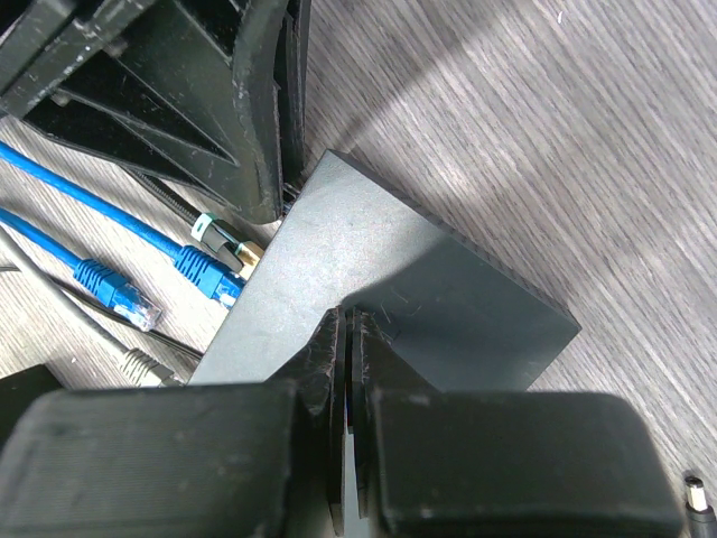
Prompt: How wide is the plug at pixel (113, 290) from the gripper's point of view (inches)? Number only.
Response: 0.6

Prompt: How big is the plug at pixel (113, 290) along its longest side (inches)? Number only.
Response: 1.7

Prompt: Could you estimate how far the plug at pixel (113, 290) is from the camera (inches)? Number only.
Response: 7.8

